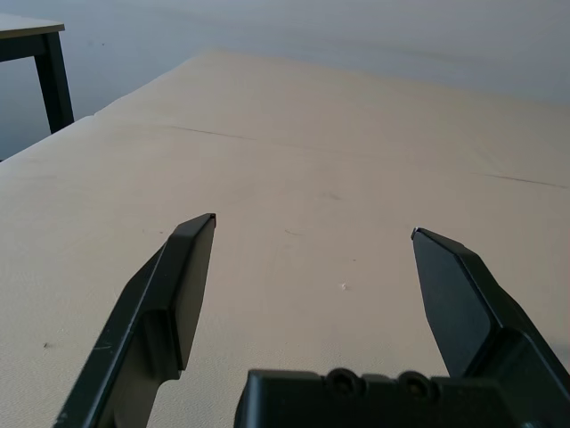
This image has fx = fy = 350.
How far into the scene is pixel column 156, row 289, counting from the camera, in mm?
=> 82 mm.
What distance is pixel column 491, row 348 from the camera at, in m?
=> 0.081 m.
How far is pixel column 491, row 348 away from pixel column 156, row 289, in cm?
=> 7.9 cm.
